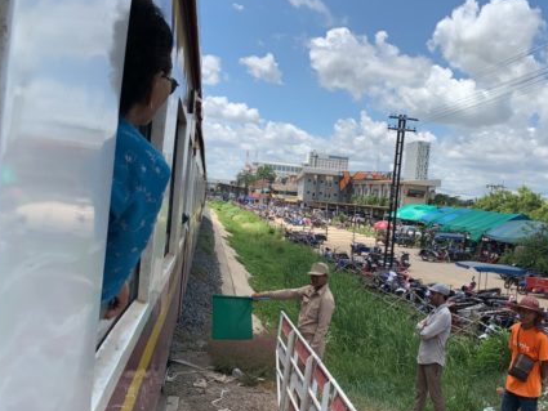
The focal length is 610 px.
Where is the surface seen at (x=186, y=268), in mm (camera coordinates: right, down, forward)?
(-1218, 881, 8643)

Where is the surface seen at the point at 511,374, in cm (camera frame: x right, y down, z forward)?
(217, 155, 551)

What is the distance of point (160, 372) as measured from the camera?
4.33 meters

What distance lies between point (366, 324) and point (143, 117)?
9.67 m

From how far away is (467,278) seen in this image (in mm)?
27250

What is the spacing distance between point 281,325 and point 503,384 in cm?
457

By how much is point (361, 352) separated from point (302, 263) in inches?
410

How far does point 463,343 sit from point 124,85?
33.0ft

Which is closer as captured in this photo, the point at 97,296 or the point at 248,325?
the point at 97,296

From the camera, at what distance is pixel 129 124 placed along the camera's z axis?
1.39 metres

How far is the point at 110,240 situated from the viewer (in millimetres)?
1321

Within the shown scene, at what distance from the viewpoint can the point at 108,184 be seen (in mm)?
1162

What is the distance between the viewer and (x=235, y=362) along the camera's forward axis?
26.3ft

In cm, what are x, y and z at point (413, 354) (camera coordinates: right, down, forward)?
(217, 233, 946)

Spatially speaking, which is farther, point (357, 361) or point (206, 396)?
point (357, 361)

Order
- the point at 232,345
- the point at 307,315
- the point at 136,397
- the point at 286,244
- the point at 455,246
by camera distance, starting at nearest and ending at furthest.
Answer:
the point at 136,397 < the point at 307,315 < the point at 232,345 < the point at 286,244 < the point at 455,246

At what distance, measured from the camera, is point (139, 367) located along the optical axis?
8.02 feet

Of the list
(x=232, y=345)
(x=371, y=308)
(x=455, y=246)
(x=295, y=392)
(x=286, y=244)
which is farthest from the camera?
(x=455, y=246)

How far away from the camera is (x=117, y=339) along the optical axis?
75.6 inches

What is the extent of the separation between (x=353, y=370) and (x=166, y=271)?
565 cm

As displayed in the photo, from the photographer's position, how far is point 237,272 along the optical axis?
20.1m

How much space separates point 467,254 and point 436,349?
29.9 meters

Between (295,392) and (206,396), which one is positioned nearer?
(295,392)
